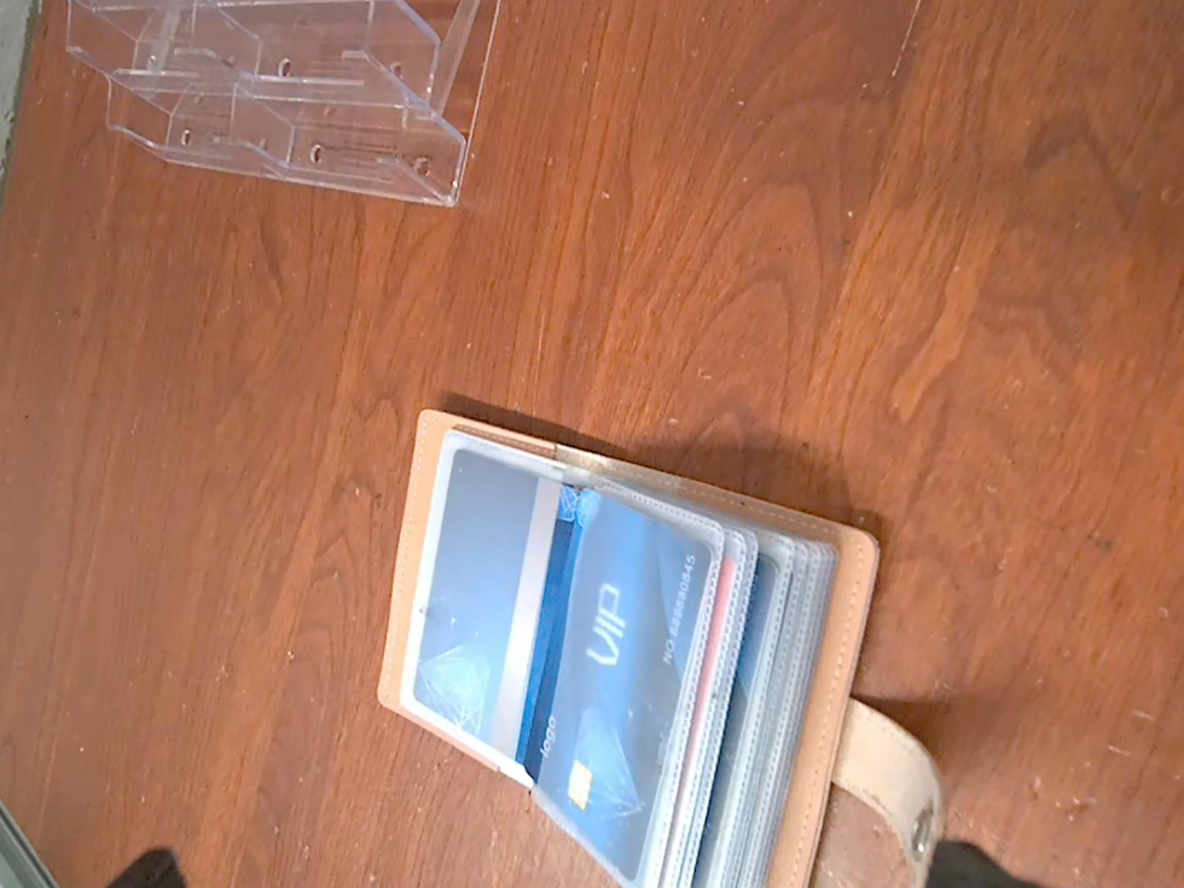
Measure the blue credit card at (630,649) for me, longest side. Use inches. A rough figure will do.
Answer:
around 3 in
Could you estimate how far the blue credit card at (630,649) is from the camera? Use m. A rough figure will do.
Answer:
around 0.22 m
